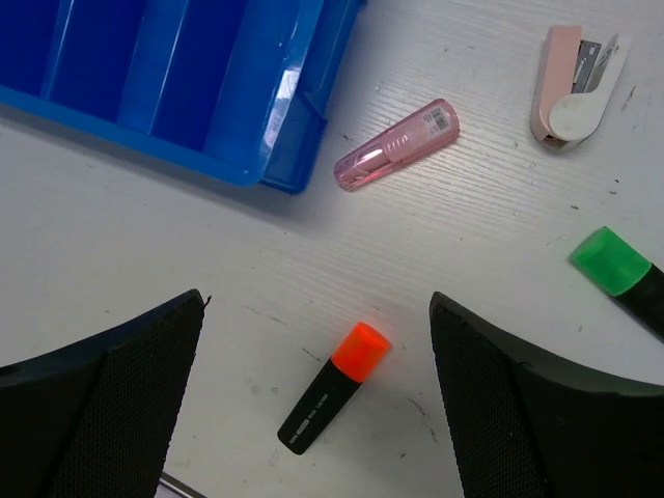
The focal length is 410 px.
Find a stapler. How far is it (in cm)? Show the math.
Location: (575, 87)
Endpoints: (565, 148), (588, 41)
Size in the image = sqrt((588 - 565)^2 + (148 - 41)^2) = 109 px
True size ≈ 5.8 cm
Depth = focal length * true size / size in the image = 410 * 5.8 / 109 = 21.8 cm
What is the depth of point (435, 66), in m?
0.261
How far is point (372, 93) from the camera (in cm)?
27.2
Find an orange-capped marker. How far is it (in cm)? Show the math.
Location: (363, 348)
Endpoints: (317, 376), (347, 400)
Size in the image = sqrt((347 - 317)^2 + (400 - 376)^2) = 38 px
True size ≈ 2.6 cm
Depth = focal length * true size / size in the image = 410 * 2.6 / 38 = 28.1 cm
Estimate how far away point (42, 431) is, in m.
0.067
